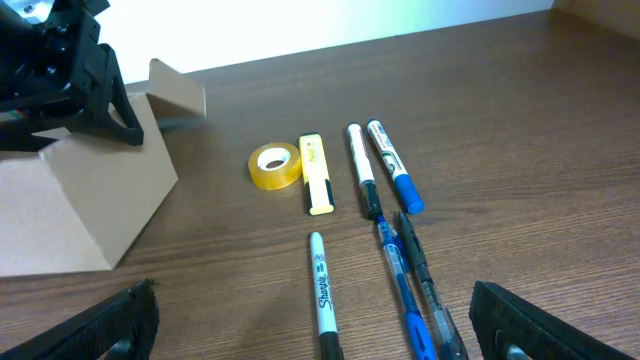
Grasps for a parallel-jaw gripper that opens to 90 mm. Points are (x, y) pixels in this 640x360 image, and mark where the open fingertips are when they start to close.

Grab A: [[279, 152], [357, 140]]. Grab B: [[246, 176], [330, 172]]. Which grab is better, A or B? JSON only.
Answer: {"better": "B", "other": "finger_hits_object"}

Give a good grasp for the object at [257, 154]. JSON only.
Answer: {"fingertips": [[246, 176], [330, 170]]}

